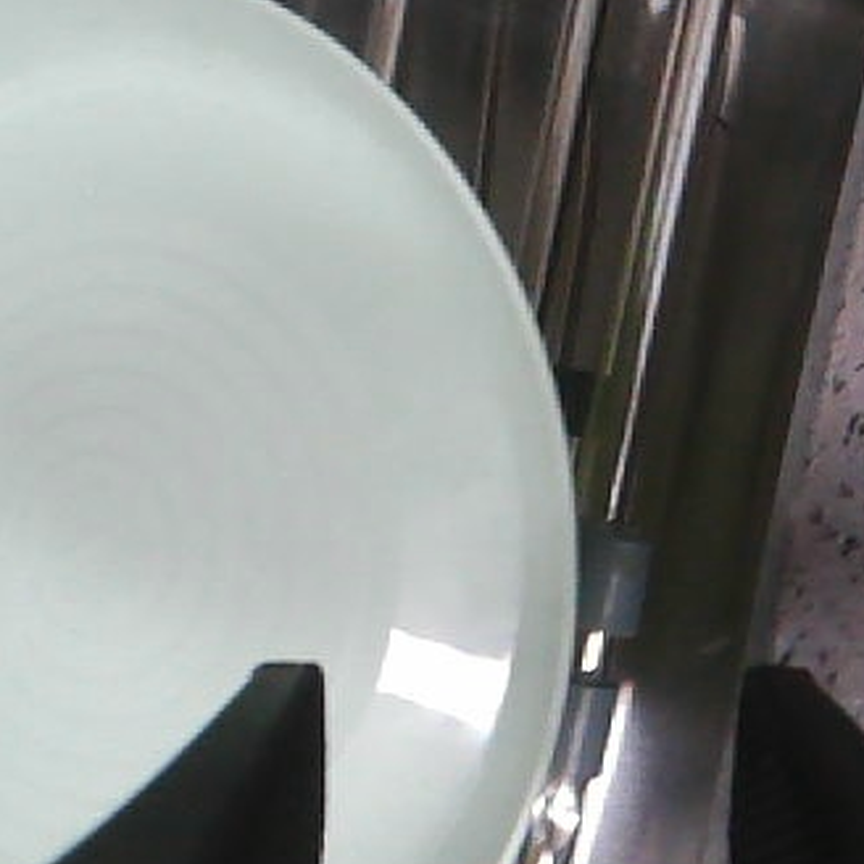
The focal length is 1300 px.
In which lateral direction, left or right, does the plate at pixel (127, 383) sit relative to the gripper? Answer in a sentence.
Answer: With respect to the fingers, the plate at pixel (127, 383) is located on the left.
Still short of the plate at pixel (127, 383) after the jaws advance 4.4 cm straight ahead? Return a boolean.
Answer: True
